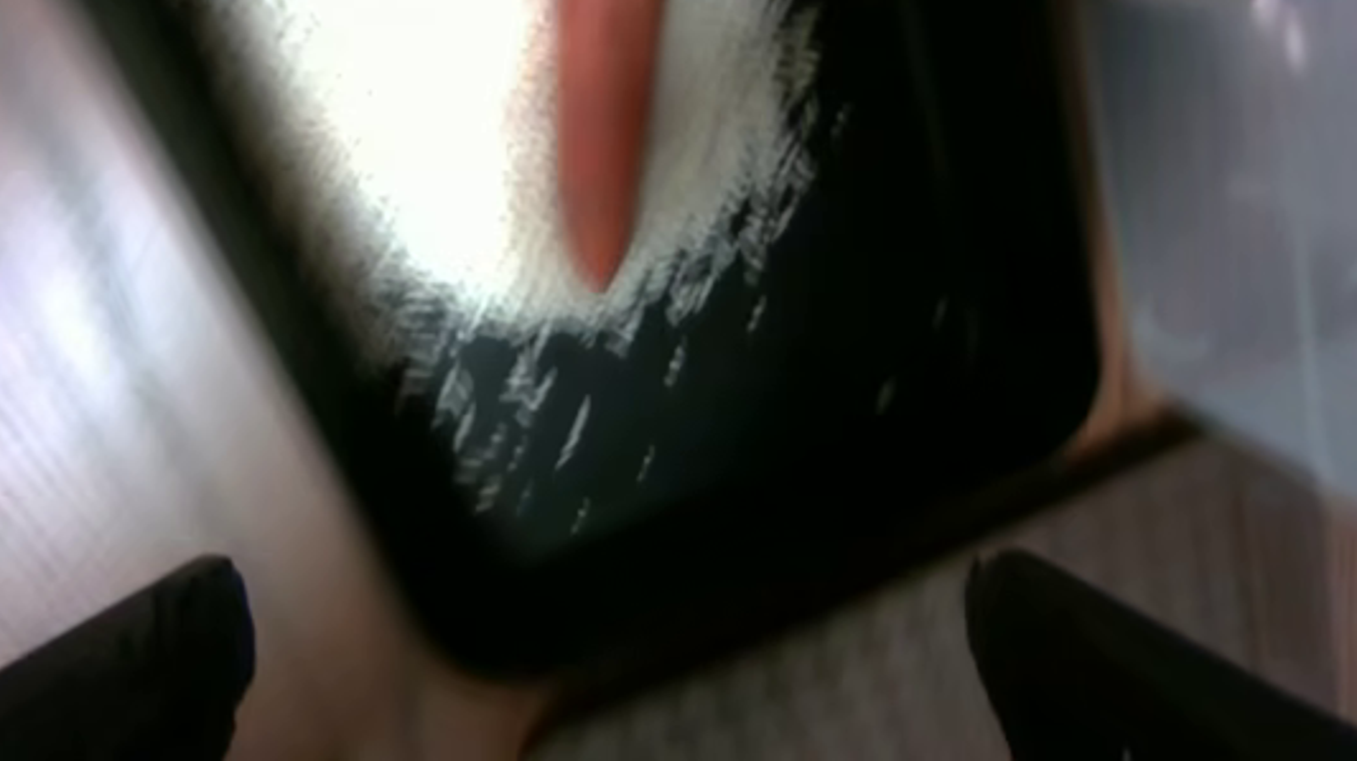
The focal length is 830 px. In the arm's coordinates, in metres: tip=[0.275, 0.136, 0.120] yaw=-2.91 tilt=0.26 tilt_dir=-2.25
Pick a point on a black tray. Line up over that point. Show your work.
Black tray: at (930, 255)
Where the gripper would land: (502, 290)
Gap right in the picture ≈ 0.123 m
Gap up in the picture ≈ 0.005 m
Picture right, in the arm's axes = (cos(yaw), sin(yaw)) = (cos(-2.91), sin(-2.91)) = (-0.973, -0.230)
Picture up, in the arm's axes = (-sin(yaw), cos(yaw)) = (0.230, -0.973)
Move = gap right · picture right + gap up · picture up = 0.123 · (-0.973, -0.230) + 0.005 · (0.230, -0.973) = (-0.119, -0.033) m
New position = tip + move = (0.275, 0.136) + (-0.119, -0.033) = (0.156, 0.103) m
Distance to move = √((-0.119)² + (-0.033)²) = 0.123 m
Lined up before the move (within 0.02 m)? 0.123 ≥ 0.02, so no
